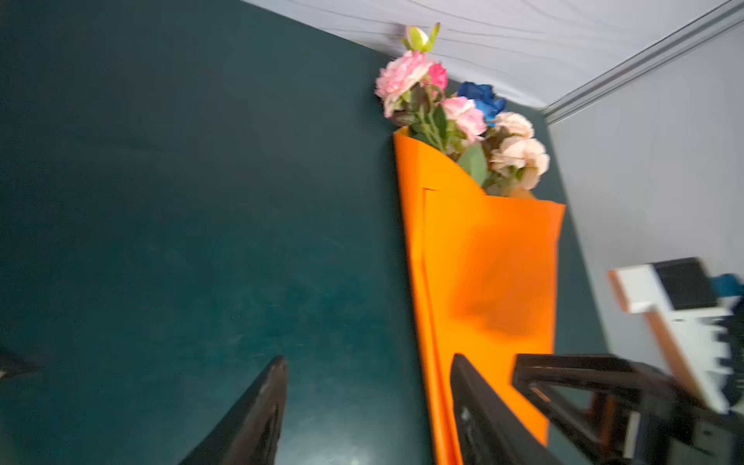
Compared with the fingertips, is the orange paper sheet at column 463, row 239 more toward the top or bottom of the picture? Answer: Top.
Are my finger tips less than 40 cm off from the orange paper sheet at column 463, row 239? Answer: Yes.
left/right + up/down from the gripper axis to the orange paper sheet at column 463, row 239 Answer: Right 10.9 cm and down 5.6 cm.
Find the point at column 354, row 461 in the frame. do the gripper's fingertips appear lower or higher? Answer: Higher.
